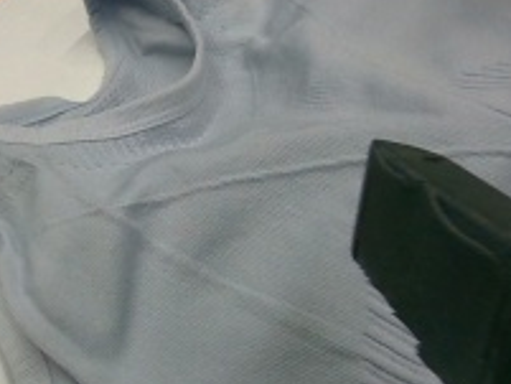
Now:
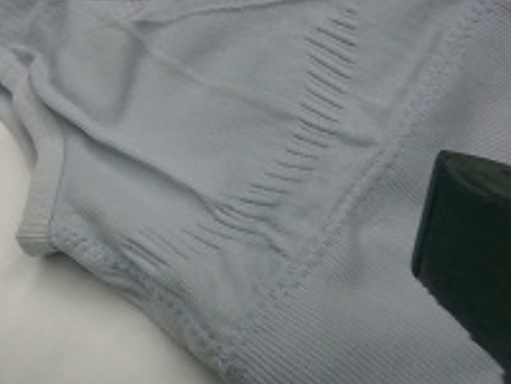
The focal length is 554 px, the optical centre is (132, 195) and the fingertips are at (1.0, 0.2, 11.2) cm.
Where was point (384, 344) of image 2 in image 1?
out of view
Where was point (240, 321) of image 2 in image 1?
out of view
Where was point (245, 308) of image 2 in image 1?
out of view
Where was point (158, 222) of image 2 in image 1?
out of view
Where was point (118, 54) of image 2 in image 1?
[109, 255]
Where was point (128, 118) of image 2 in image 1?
[132, 346]
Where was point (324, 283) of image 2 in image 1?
out of view
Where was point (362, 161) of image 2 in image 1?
out of view
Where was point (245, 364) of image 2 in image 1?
out of view
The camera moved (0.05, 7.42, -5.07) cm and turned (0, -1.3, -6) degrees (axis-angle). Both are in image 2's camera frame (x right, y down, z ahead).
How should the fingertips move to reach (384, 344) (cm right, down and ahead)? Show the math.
Same point in image 1: out of view, so can't triangulate
Depth by eye ≈ 14.4 cm
Right of the camera = (x - centre x) * depth / focal length = (384 - 132) * 14.4 / 554 = 6.6 cm
Down from the camera = (y - centre y) * depth / focal length = (344 - 195) * 14.4 / 554 = 3.9 cm
Offset = (right, down, depth) - fingertips = (6.6, 3.9, 14.4) - (1.0, 0.2, 11.2) = (5.6, 3.7, 3.2) cm
Between the fingers? no
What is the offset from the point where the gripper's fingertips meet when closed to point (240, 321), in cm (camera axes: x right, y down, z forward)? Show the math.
Same point in image 1: out of view, so can't triangulate
Depth by eye ≈ 14.4 cm
Right of the camera = (x - centre x) * depth / focal length = (240 - 132) * 14.4 / 554 = 2.8 cm
Down from the camera = (y - centre y) * depth / focal length = (321 - 195) * 14.4 / 554 = 3.3 cm
Offset = (right, down, depth) - fingertips = (2.8, 3.3, 14.4) - (1.0, 0.2, 11.2) = (1.8, 3.1, 3.2) cm
Between the fingers? no
